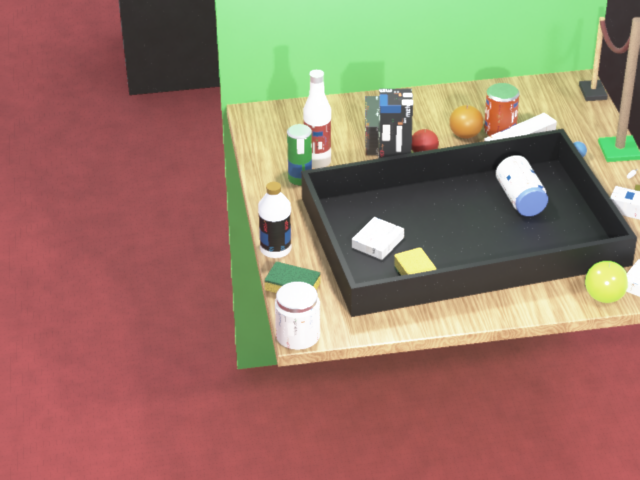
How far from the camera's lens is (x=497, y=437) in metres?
3.903

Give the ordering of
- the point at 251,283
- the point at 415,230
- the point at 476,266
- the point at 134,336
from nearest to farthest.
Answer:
1. the point at 476,266
2. the point at 415,230
3. the point at 251,283
4. the point at 134,336

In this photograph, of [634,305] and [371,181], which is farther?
[371,181]

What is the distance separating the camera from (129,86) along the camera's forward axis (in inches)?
202.09

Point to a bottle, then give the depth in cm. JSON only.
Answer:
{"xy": [318, 120], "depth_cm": 328.5}

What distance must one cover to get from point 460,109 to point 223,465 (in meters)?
1.118

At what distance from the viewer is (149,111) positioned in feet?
16.678

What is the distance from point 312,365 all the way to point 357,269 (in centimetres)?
107.2

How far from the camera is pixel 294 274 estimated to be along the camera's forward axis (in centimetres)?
303.8

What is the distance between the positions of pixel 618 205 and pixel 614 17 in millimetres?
1368

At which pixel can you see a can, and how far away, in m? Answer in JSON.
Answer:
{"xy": [501, 108], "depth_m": 3.389}

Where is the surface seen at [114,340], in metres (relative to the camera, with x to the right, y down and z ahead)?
(-0.573, 0.280, 4.203)

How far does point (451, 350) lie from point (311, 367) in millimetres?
391

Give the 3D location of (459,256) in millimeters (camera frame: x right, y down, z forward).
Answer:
(289, 34, 3118)

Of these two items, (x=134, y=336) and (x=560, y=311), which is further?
(x=134, y=336)

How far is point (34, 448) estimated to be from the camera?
3887mm

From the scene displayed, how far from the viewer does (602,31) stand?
3449mm

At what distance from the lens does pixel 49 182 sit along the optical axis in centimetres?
477.7

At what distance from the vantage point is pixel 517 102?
3.400 m
